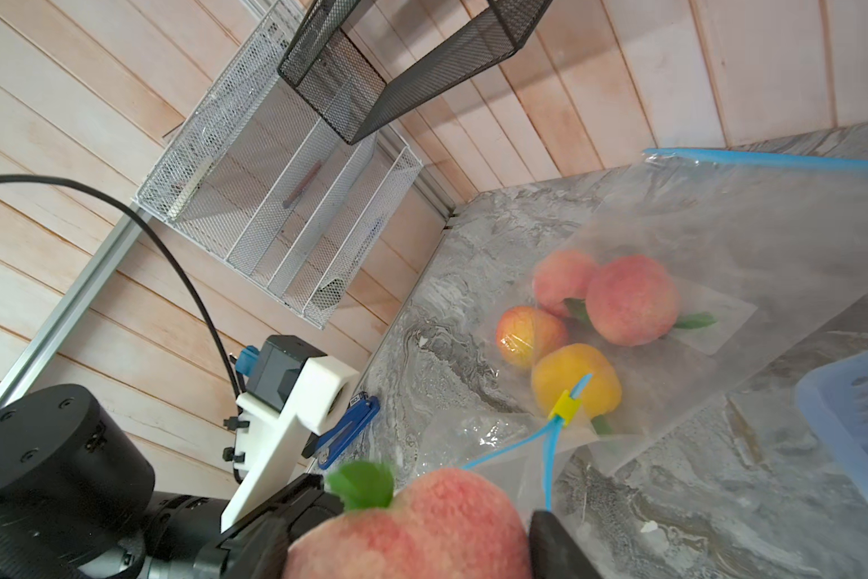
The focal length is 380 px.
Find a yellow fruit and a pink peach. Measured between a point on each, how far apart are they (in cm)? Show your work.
Yellow fruit: pixel (576, 360), depth ≈ 34.1 cm
Pink peach: pixel (632, 296), depth ≈ 33.6 cm
Difference across the image ≈ 7.2 cm
Depth difference = 34.1 − 33.6 = 0.5 cm
Total distance = √(difference across the image² + depth difference²) = √(7.2² + 0.5²) = 7.2 cm
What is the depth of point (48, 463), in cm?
14.4
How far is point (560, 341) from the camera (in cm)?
39.6
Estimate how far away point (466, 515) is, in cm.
9.2
